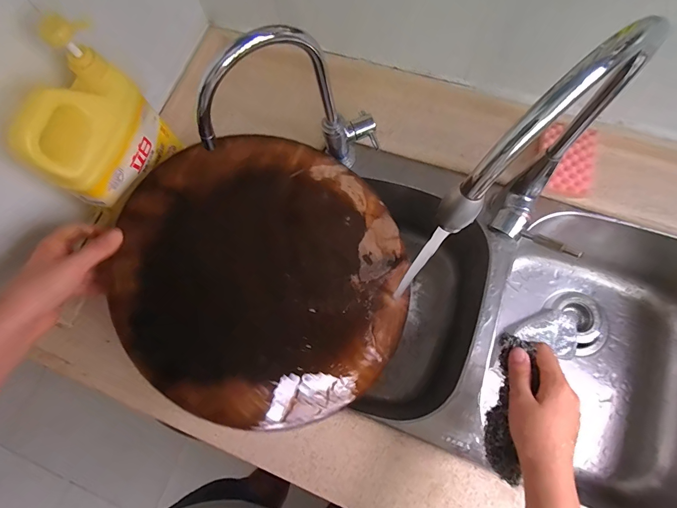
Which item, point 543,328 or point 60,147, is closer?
point 60,147

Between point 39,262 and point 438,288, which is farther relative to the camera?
point 438,288

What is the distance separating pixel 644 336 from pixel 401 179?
1.636 ft

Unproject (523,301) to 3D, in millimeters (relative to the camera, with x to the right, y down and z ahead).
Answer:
(332, 86, 670)

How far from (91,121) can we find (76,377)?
345mm

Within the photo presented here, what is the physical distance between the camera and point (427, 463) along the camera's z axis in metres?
0.450

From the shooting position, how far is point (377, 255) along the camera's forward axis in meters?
0.531

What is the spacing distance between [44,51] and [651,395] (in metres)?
0.964

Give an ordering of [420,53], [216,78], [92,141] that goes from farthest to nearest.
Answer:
1. [420,53]
2. [92,141]
3. [216,78]

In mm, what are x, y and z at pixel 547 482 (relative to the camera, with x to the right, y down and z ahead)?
(174, 191, 312)

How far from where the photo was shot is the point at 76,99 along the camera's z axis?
0.382 m

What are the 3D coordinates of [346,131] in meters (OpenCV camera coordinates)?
(0.012, -0.173, 0.527)

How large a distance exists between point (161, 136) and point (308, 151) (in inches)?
7.68

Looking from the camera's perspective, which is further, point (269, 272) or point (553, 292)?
point (553, 292)

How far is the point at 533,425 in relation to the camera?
0.336 m

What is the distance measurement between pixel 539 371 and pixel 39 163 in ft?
1.735

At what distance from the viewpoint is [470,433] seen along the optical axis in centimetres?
46.8

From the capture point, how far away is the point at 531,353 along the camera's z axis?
377mm

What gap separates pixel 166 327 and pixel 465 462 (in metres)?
0.387

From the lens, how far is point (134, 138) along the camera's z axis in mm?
440

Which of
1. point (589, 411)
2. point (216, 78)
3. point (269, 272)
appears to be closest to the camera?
point (216, 78)

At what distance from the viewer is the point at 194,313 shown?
17.11 inches

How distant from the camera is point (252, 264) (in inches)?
18.63
